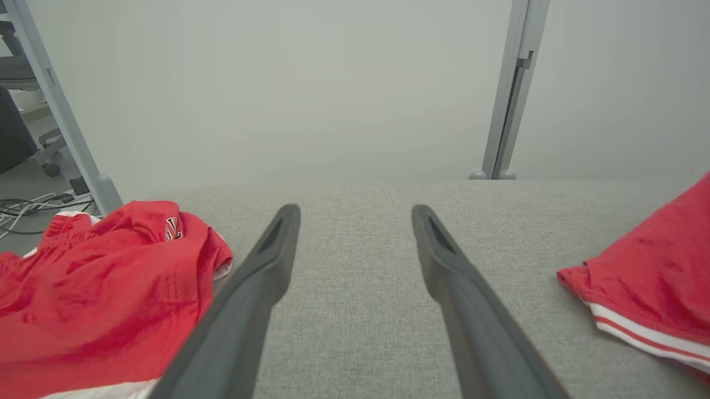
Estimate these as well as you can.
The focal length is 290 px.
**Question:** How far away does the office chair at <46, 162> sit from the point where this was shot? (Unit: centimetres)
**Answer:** 135.9 centimetres from the camera.

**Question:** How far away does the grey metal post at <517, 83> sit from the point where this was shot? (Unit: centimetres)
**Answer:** 58.7 centimetres from the camera.

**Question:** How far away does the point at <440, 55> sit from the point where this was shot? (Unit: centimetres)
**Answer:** 56.1 centimetres from the camera.

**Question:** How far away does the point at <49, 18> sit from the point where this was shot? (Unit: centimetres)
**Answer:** 57.0 centimetres from the camera.

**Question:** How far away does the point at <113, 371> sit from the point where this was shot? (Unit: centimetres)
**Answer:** 18.0 centimetres from the camera.

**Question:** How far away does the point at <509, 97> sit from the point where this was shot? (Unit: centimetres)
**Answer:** 60.5 centimetres from the camera.

